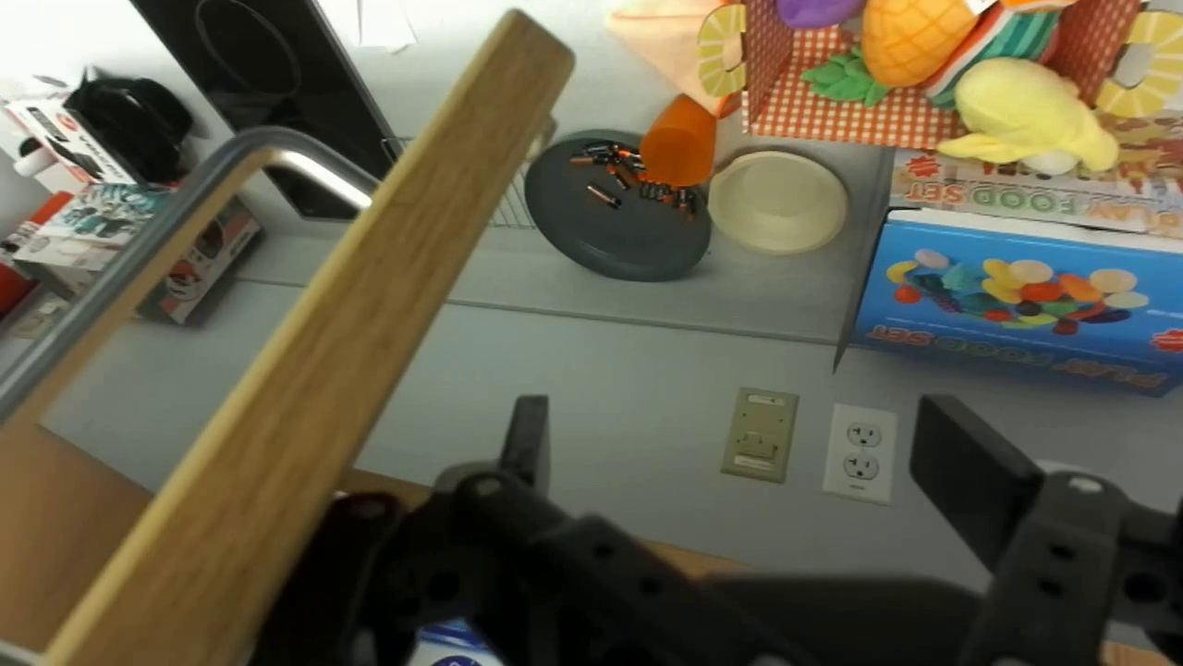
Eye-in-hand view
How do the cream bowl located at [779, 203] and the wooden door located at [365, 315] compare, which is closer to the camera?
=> The wooden door
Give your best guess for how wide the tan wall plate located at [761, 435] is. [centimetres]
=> 7.3 centimetres
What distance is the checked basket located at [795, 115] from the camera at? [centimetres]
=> 63.0 centimetres
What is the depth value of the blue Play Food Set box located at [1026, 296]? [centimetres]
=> 59.5 centimetres
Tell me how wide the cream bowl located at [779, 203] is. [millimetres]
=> 160 millimetres
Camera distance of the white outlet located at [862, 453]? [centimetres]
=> 76.5 centimetres
